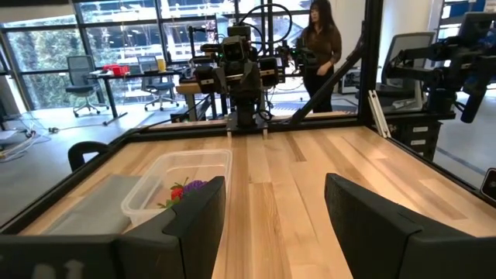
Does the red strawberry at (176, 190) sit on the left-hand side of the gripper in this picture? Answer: Yes.
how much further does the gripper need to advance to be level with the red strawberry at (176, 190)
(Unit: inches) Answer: 10.3
